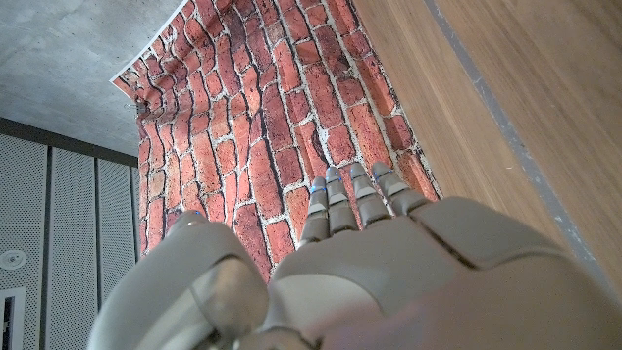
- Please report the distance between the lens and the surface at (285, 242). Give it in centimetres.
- 51.1 cm, roughly.
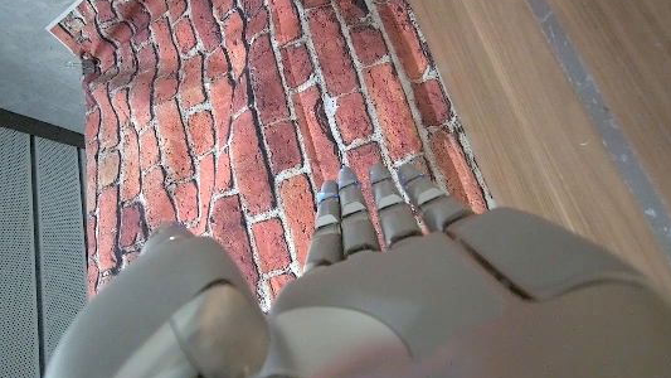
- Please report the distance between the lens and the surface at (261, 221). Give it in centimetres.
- 49.8 cm, roughly.
